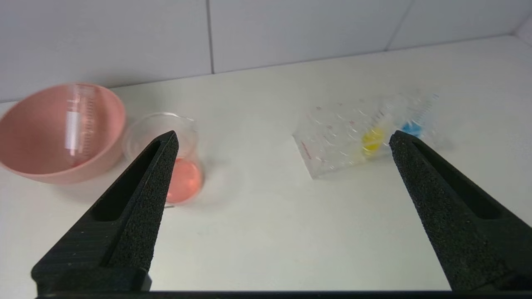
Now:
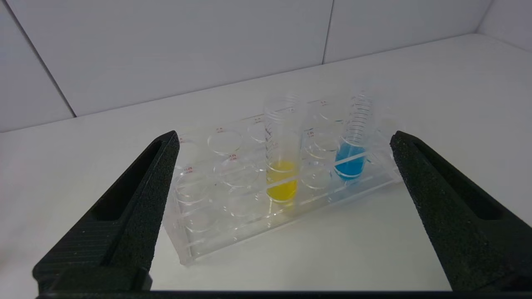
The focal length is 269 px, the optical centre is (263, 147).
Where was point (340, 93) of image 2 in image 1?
[398, 79]
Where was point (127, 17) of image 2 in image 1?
[271, 10]
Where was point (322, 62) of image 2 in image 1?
[386, 49]
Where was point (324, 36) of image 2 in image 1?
[394, 30]
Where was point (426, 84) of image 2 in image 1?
[461, 79]
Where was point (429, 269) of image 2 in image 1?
hidden
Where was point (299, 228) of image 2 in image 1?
[370, 167]
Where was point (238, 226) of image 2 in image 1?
[336, 161]
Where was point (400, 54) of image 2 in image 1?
[446, 49]
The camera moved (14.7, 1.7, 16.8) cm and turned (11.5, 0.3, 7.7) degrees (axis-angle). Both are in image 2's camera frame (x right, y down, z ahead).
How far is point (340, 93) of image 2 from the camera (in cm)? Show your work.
In image 1: (398, 79)
Lens distortion: small
With the camera's turn undone = (398, 79) rotated by (-11.5, -0.3, -7.7) degrees = (385, 118)
Parallax in x = 385 − 340 = 45 px
Pixels from centre = 385 − 263 = 122 px
Depth = (focal length × move right − pixels from centre × move ahead) / parallax = (269 × 14.7 − 122 × 16.8) / 45 = (3954.3 − 2049.6) / 45 = 1904.7 / 45 = 42.3 cm
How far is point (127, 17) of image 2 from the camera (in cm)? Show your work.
In image 1: (271, 10)
Lens distortion: small
With the camera's turn undone = (271, 10) rotated by (-11.5, -0.3, -7.7) degrees = (255, 73)
Parallax in x = 255 − 127 = 128 px
Pixels from centre = 255 − 263 = -8 px
Depth = (focal length × move right − pixels from centre × move ahead) / parallax = (269 × 14.7 − (-8) × 16.8) / 128 = (3954.3 − (-134.4)) / 128 = 4088.7 / 128 = 31.9 cm
